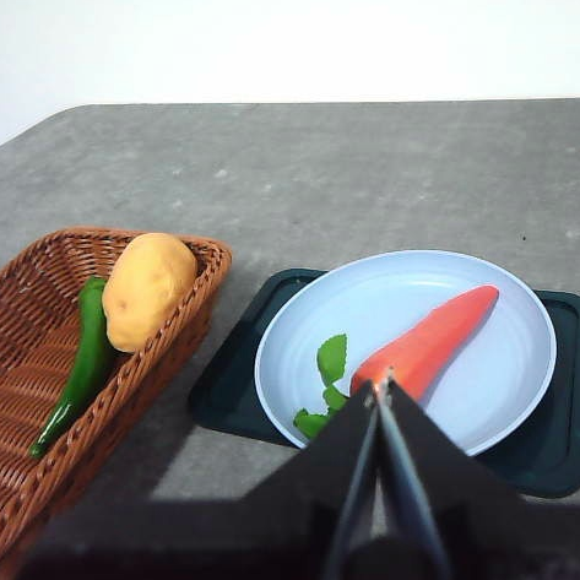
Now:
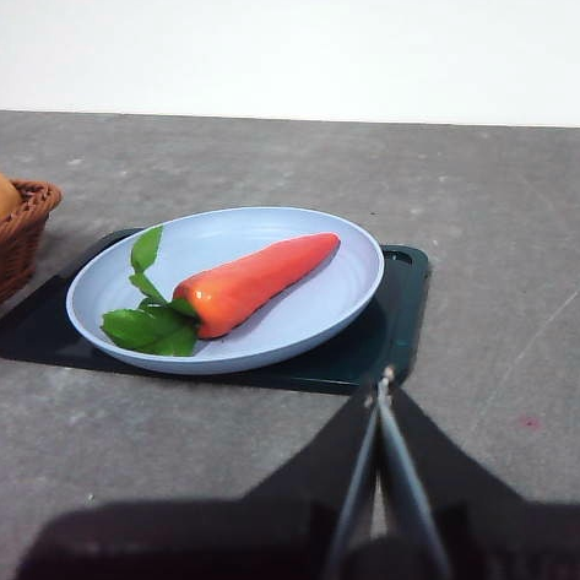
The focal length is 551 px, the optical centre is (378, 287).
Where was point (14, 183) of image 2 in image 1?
[187, 244]
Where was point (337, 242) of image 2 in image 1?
[496, 294]
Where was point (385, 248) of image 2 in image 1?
[545, 296]
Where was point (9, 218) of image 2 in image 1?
[193, 293]
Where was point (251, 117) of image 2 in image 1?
[379, 100]
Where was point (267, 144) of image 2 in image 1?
[401, 139]
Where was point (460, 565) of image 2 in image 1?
on the gripper
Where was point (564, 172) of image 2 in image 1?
out of view
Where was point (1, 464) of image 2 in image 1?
hidden
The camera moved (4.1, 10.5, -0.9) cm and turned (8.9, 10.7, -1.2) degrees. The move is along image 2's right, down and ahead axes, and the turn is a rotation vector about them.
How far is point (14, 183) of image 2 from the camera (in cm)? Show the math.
Match in image 1: (187, 244)
Lens distortion: small
Without the rotation = (187, 244) rotated by (-8.9, -10.7, 1.2) degrees = (62, 325)
Shift in y = 325 − 183 = 142 px
Pixels from centre = 325 − 287 = 38 px
Depth = (focal length × move down − pixels from centre × move ahead) / shift = (551 × 10.5 − 38 × (-0.9)) / 142 = (5785.5 − (-34.2)) / 142 = 5819.7 / 142 = 41.0 cm
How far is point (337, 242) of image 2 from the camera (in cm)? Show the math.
Match in image 1: (496, 294)
Lens distortion: small
Without the rotation = (496, 294) rotated by (-8.9, -10.7, 1.2) degrees = (391, 381)
Shift in y = 381 − 242 = 139 px
Pixels from centre = 381 − 287 = 94 px
Depth = (focal length × move down − pixels from centre × move ahead) / shift = (551 × 10.5 − 94 × (-0.9)) / 139 = (5785.5 − (-84.6)) / 139 = 5870.1 / 139 = 42.2 cm
